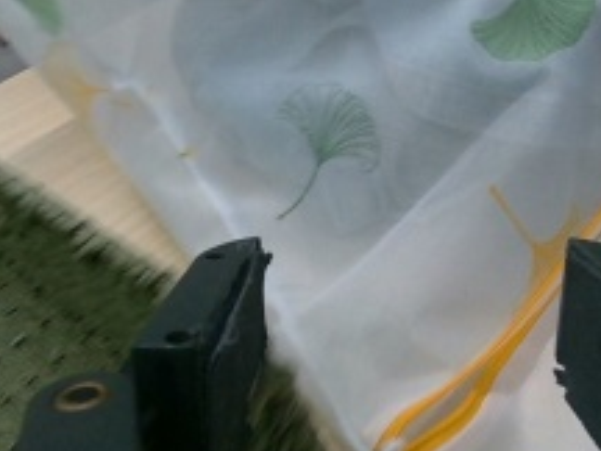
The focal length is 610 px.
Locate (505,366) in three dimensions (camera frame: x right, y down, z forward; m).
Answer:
(0.079, 0.054, 0.225)

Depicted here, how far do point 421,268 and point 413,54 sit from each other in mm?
93

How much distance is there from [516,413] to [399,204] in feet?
0.314

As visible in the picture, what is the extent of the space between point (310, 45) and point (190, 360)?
0.229 metres

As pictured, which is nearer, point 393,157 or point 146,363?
point 146,363

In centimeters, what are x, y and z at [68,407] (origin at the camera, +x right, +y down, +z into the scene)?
(-2.5, 2.0, 6.8)

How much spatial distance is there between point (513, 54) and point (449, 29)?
0.029 meters

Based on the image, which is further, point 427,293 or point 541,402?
point 427,293

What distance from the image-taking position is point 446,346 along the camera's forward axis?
0.777 feet

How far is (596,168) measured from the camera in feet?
0.830

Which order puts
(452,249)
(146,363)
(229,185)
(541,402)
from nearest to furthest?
1. (146,363)
2. (541,402)
3. (452,249)
4. (229,185)

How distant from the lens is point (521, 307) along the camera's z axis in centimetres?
23.9

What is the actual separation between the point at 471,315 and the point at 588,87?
111mm

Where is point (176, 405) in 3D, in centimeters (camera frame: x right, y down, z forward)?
(-1.4, 2.1, 7.2)

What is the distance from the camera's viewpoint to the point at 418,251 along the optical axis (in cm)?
24.7

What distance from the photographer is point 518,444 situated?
0.202 m

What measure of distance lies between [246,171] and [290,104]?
0.037 meters

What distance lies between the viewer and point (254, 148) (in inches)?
11.07

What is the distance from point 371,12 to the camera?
269 mm

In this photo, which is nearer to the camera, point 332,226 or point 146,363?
point 146,363

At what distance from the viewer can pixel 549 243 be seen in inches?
9.72

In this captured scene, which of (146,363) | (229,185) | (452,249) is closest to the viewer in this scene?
(146,363)

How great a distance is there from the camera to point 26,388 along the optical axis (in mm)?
265
